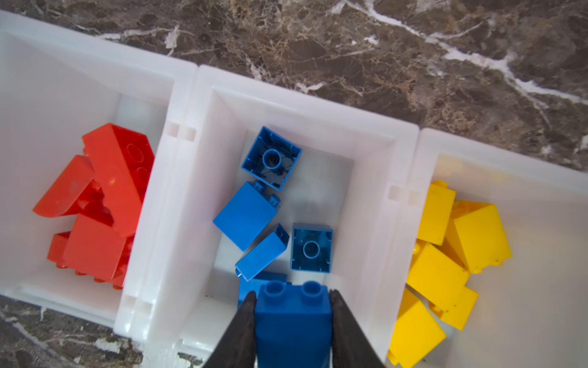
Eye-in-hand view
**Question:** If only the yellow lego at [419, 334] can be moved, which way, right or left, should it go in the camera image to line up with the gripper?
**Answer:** left

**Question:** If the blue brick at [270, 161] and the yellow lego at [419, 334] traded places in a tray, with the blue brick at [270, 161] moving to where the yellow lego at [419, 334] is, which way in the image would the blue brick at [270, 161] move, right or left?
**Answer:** right

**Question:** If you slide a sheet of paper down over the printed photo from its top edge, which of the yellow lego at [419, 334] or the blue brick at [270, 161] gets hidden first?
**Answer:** the blue brick

